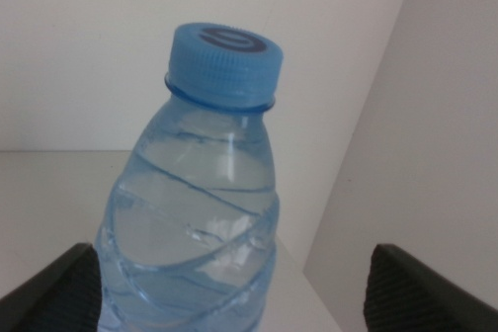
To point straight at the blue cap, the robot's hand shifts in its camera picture up.
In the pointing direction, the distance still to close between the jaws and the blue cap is 25 cm.
